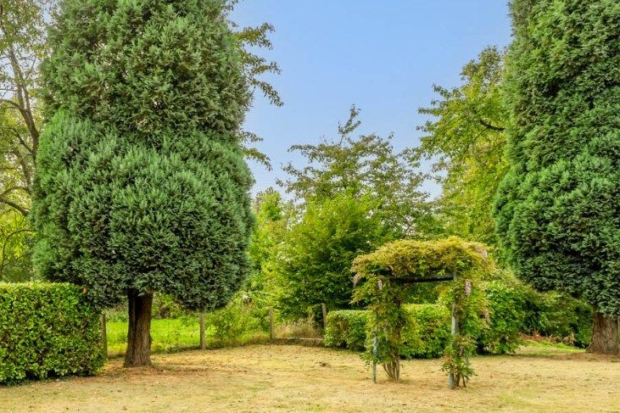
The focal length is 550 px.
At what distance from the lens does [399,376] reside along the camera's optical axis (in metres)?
10.9

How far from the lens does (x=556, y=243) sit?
1494cm

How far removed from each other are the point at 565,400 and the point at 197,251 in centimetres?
625

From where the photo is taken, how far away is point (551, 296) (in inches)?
657

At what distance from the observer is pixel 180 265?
10.0m

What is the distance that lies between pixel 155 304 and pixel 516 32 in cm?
1289

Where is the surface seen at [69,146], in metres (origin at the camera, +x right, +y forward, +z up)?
(-4.51, 9.82, 1.15)

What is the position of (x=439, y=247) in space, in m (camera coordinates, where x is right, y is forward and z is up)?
(2.00, 9.93, -0.77)

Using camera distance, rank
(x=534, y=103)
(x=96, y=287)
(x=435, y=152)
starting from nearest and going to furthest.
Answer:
1. (x=96, y=287)
2. (x=534, y=103)
3. (x=435, y=152)

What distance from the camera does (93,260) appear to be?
9512 millimetres

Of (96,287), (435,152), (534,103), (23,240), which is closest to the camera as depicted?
(96,287)

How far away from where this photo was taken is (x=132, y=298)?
1053cm

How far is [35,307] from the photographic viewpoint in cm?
871

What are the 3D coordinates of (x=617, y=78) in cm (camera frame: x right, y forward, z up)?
(641, 1494, 258)

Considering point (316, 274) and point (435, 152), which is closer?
point (316, 274)

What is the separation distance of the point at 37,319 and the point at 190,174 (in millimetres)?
3885

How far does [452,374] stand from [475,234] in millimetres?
10533

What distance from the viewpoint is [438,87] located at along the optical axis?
66.5ft

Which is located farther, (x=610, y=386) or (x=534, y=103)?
(x=534, y=103)

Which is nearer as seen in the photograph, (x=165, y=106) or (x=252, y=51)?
(x=165, y=106)

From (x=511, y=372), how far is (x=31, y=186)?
35.4 ft

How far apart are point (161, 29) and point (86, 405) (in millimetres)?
7089

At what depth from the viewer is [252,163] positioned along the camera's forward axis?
48.0 ft
